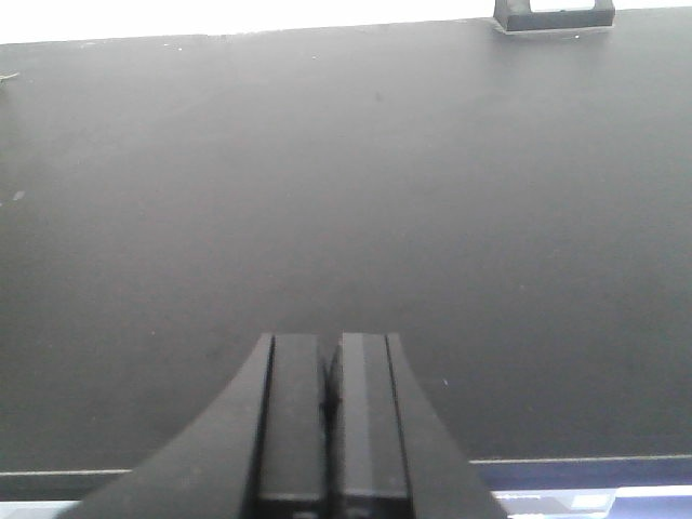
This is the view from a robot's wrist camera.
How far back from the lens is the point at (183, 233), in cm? 39.9
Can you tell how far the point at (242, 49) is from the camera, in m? 0.798
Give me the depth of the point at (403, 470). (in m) 0.076
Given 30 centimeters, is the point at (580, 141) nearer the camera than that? no
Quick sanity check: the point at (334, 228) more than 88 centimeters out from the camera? no
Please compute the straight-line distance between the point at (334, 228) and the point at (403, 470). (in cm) 31.8
